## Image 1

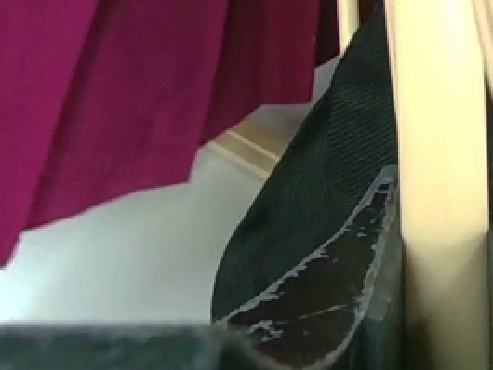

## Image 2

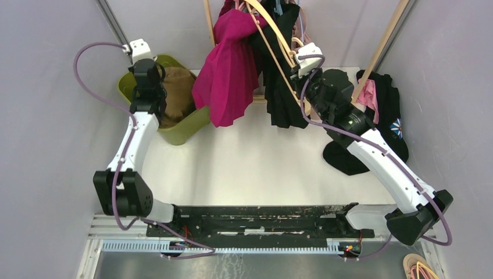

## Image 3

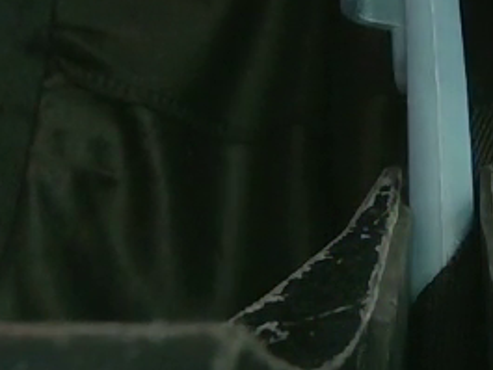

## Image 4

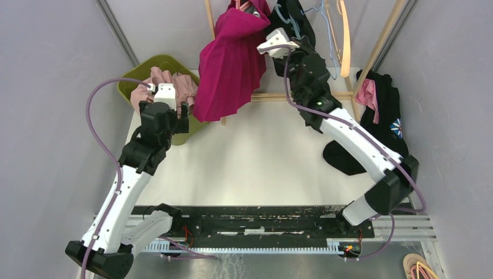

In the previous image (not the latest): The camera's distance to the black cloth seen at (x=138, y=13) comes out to 25.7 centimetres.
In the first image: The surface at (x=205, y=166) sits 60.5 centimetres from the camera.
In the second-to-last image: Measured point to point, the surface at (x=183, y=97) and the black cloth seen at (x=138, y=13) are 3.1 centimetres apart.
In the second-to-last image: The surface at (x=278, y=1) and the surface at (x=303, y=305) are 17.4 centimetres apart.
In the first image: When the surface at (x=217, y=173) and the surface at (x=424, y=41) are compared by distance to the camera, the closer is the surface at (x=424, y=41).
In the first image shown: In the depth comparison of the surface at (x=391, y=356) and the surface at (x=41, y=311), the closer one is the surface at (x=391, y=356).
